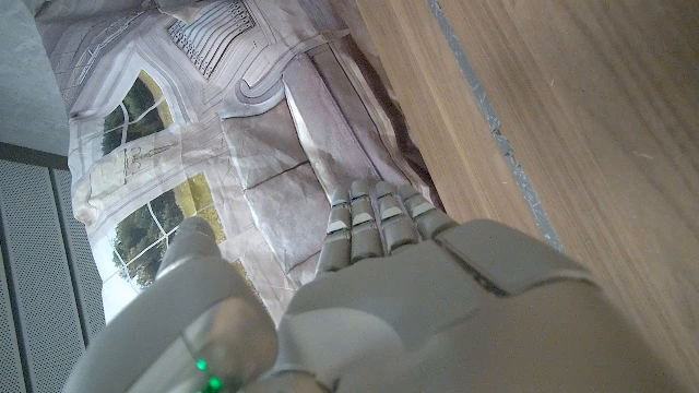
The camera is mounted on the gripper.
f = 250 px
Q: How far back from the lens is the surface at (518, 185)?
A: 24.1 centimeters.
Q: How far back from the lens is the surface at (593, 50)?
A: 13.6 centimeters.
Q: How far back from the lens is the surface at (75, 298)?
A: 110.6 centimeters.
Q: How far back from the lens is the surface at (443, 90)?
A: 31.8 centimeters.
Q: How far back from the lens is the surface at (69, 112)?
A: 65.7 centimeters.
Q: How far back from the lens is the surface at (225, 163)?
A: 51.8 centimeters.
